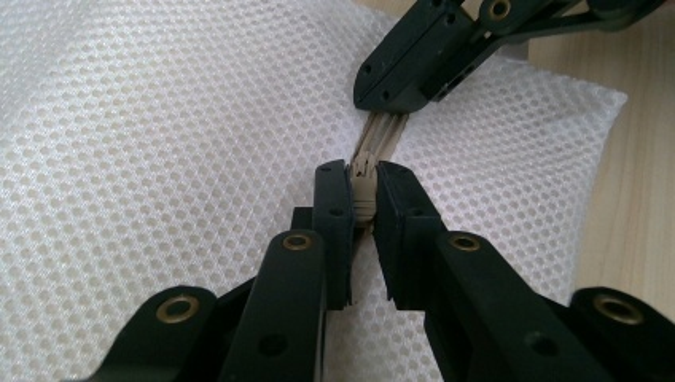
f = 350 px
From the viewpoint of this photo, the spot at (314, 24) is 13.7 cm away.
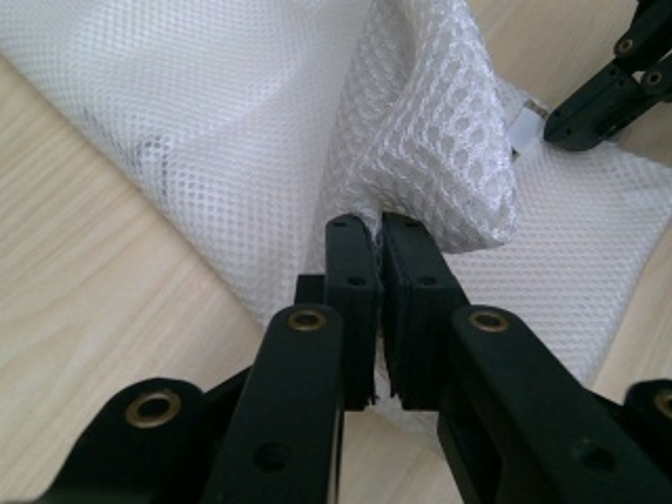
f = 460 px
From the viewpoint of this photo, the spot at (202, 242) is 19.5 cm away.
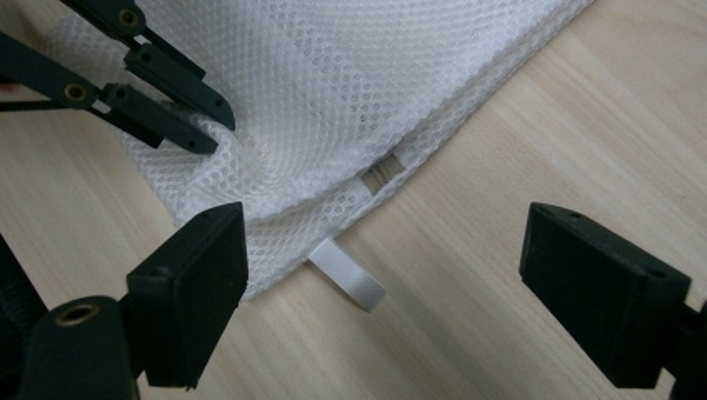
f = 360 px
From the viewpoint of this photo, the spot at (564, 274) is 7.7 cm away.
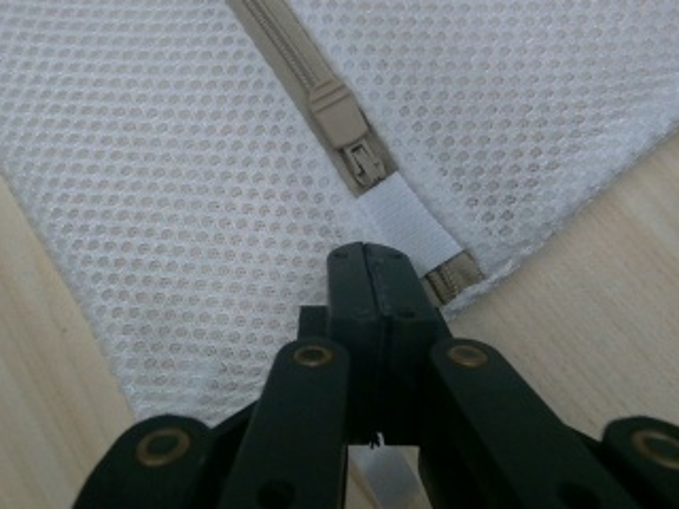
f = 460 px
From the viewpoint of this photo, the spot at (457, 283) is 11.2 cm away.
